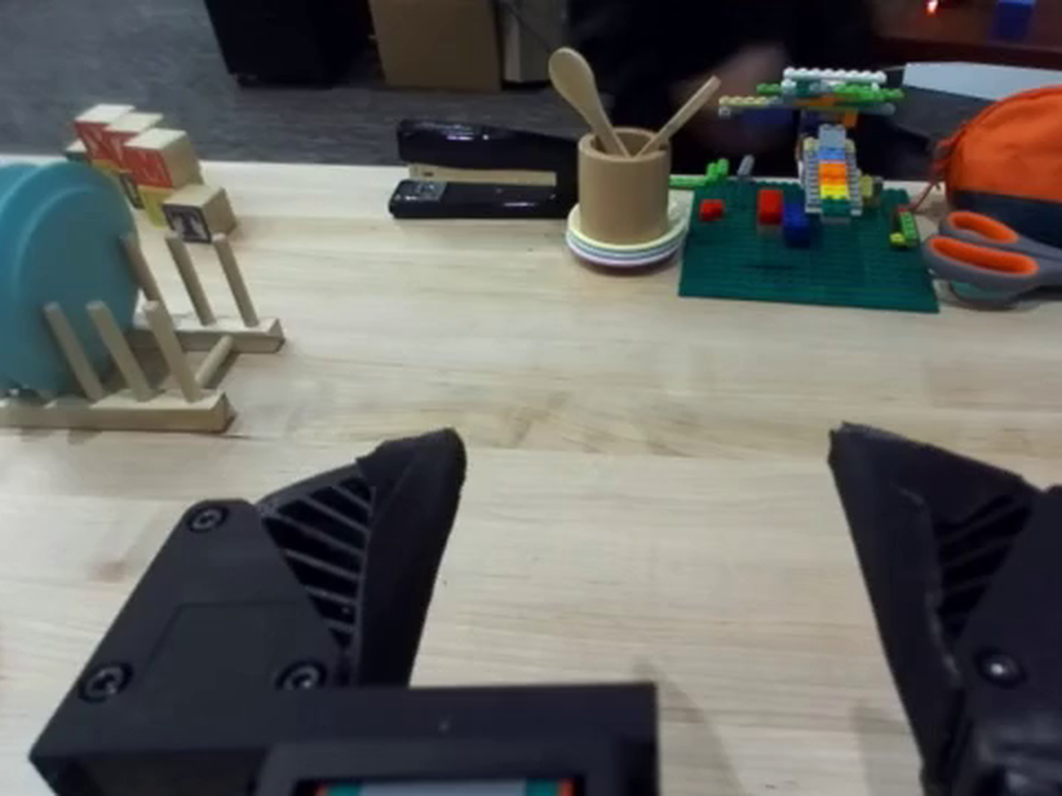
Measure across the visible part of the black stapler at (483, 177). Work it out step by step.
Real span ≈ 6.3 cm
Opposite edges: (483, 127), (483, 217)
Span in the image = 217 − 127 = 90 px
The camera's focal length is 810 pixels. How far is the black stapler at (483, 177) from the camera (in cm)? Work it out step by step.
Depth = focal length × real span / span in the image = 810 × 6.3 / 90 = 56.7 cm
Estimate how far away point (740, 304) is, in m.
0.507
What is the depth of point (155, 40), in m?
3.780
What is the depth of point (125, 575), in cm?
34.9
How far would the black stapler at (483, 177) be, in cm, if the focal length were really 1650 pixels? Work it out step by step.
Depth = focal length × real span / span in the image = 1650 × 6.3 / 90 = 115.5 cm
